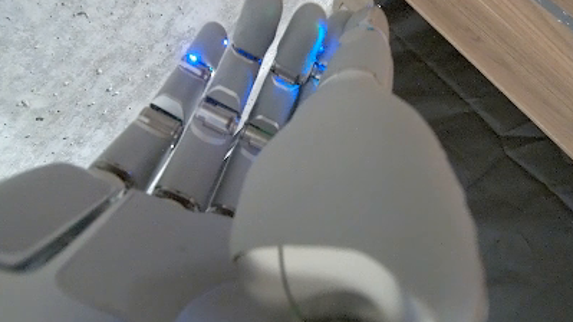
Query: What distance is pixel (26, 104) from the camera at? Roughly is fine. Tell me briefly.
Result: That's 0.38 meters.
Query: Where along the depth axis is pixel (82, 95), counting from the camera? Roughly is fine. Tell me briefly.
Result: Close to 0.43 meters.
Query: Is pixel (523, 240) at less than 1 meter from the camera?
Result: yes
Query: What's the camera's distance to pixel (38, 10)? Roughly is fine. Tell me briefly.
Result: Roughly 0.31 meters from the viewpoint.
